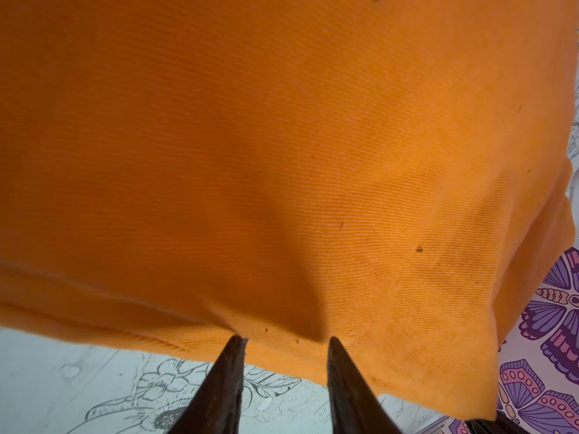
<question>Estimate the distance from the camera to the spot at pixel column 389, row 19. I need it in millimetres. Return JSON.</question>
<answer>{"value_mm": 64}</answer>
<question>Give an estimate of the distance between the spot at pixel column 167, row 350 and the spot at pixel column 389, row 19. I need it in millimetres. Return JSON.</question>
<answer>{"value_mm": 132}</answer>
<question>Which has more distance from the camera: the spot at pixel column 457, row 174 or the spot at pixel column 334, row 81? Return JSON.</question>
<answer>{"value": "spot at pixel column 457, row 174"}</answer>
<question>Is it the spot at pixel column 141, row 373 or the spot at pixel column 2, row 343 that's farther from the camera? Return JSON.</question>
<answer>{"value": "spot at pixel column 141, row 373"}</answer>
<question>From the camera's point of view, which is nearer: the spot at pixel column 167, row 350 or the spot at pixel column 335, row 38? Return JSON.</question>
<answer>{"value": "spot at pixel column 335, row 38"}</answer>
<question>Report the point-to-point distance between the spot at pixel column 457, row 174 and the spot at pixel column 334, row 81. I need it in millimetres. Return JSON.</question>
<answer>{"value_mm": 68}</answer>
